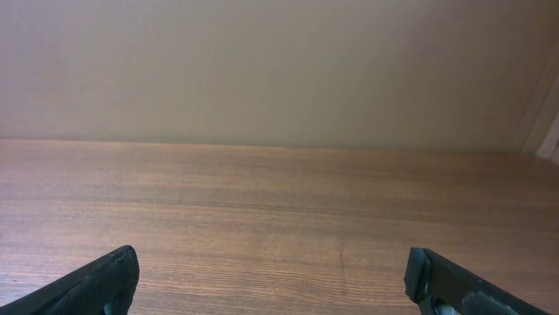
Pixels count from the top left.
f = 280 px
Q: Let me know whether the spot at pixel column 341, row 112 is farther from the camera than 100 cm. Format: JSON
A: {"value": false}
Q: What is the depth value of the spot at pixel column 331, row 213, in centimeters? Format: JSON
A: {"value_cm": 42}
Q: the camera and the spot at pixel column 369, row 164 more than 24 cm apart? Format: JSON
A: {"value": true}
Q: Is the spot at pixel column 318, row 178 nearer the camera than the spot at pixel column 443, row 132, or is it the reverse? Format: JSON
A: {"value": "spot at pixel column 318, row 178"}
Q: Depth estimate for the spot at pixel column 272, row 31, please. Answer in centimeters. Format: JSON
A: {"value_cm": 54}
